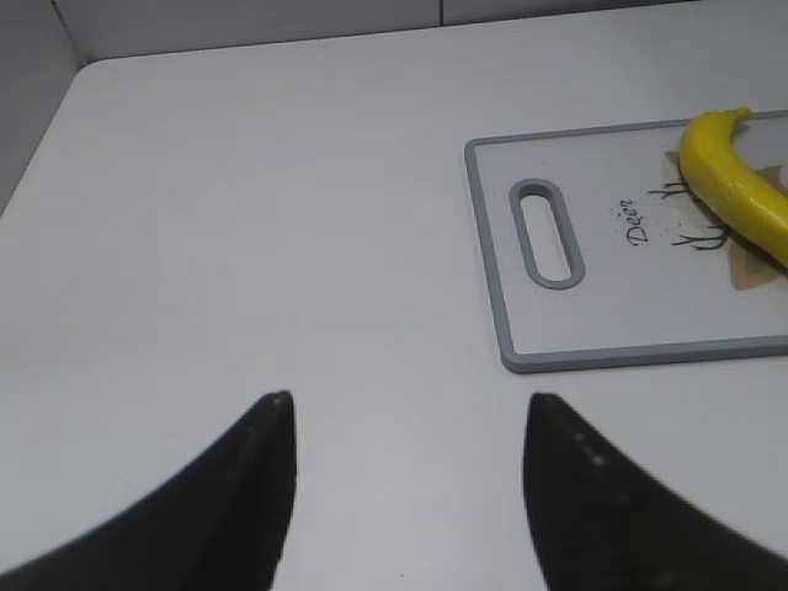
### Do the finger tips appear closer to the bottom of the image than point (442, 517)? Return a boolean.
False.

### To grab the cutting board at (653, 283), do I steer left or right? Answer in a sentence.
The cutting board at (653, 283) lies to the gripper's right.

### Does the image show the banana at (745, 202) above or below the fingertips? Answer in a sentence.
In the image, the banana at (745, 202) is above the fingertips.

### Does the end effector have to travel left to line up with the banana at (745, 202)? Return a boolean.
false

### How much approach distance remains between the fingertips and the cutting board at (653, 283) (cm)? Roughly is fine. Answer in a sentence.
Projected onto the approach axis, the distance from the fingertips to the cutting board at (653, 283) comes to 28cm.

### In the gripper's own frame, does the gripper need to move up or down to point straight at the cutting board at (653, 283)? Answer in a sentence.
In gripper coordinates, pointing straight at the cutting board at (653, 283) requires the gripper to move down.

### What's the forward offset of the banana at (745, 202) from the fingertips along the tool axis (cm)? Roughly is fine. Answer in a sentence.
The approach depth from the fingertips to the banana at (745, 202) is about 30cm.

